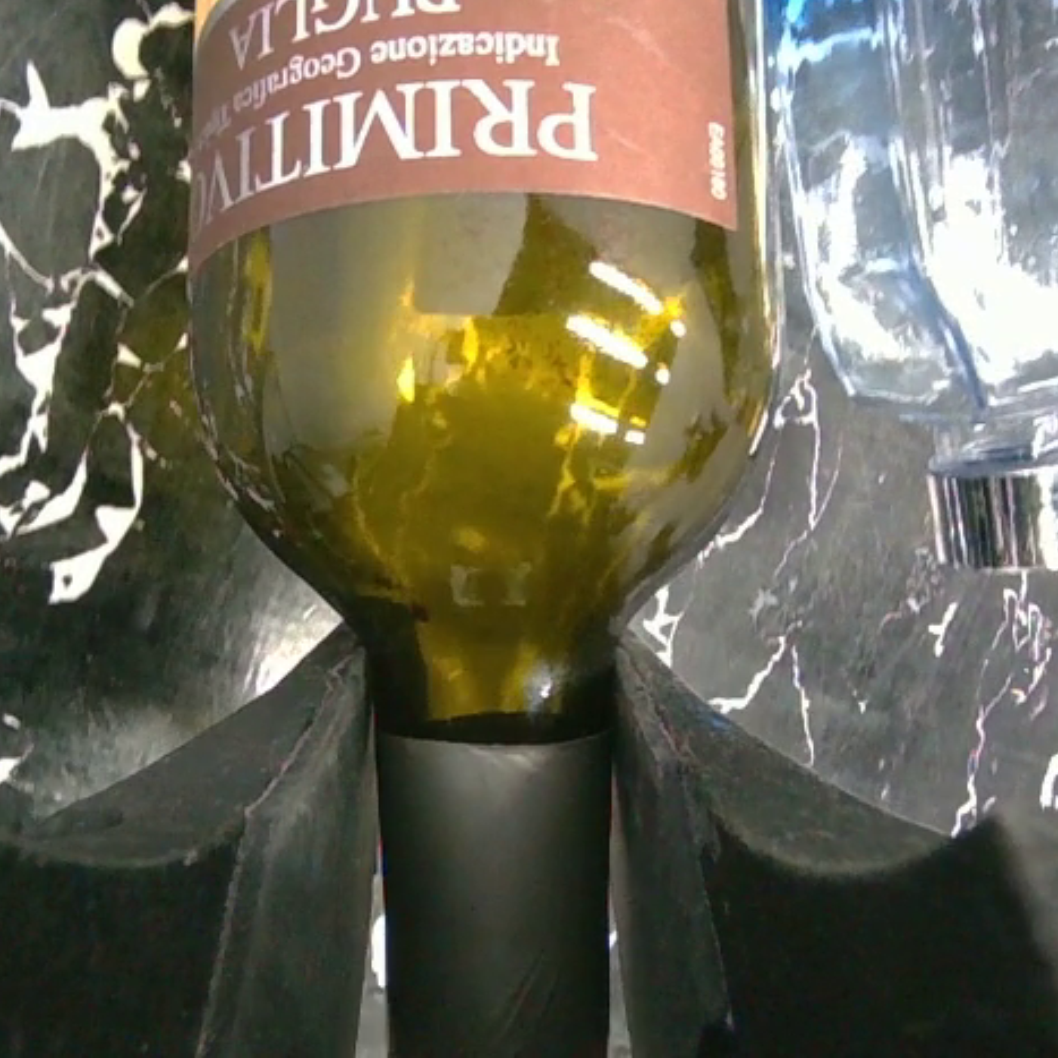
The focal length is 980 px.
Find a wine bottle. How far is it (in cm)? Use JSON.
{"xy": [485, 343], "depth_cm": 9.6}
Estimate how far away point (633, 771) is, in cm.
10.4
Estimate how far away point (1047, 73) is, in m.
0.166
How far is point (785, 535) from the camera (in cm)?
26.1
